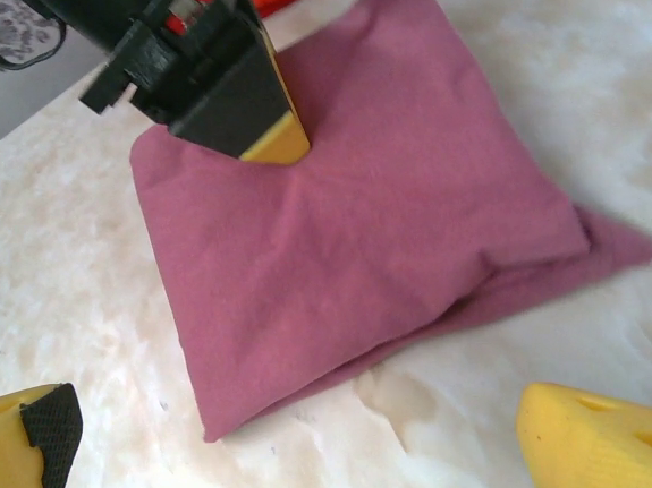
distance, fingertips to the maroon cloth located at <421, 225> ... 14.2 cm
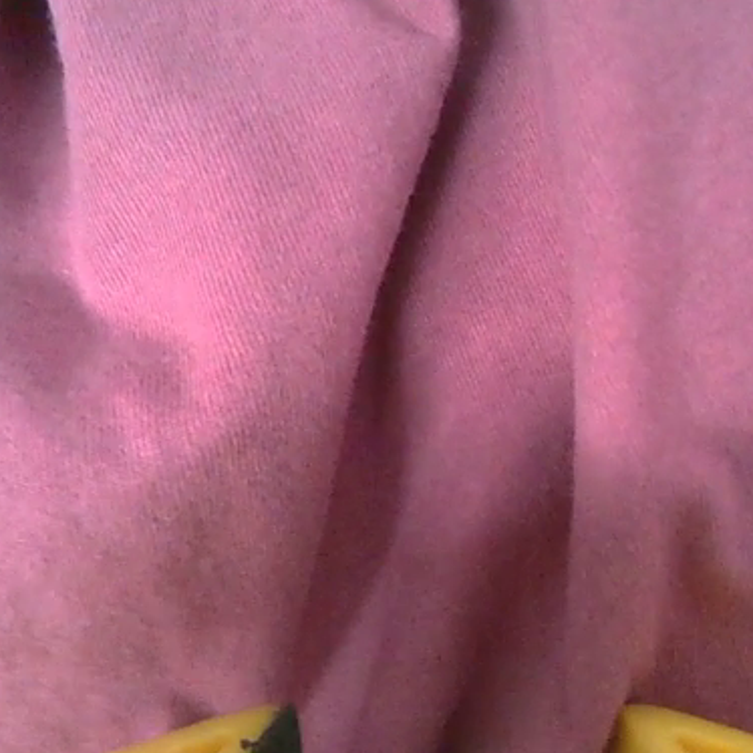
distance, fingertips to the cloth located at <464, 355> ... 4.8 cm
